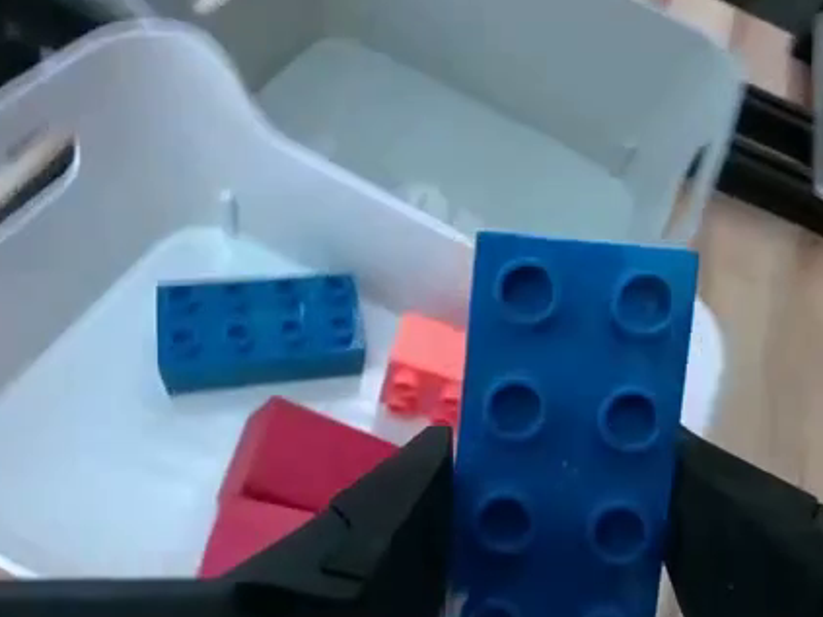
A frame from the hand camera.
Lining the jaws up with the white tray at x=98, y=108 requires a translation of twelve centimetres left and six centimetres up.
The gap from the gripper tips to the blue eight-stud brick is around two centimetres.
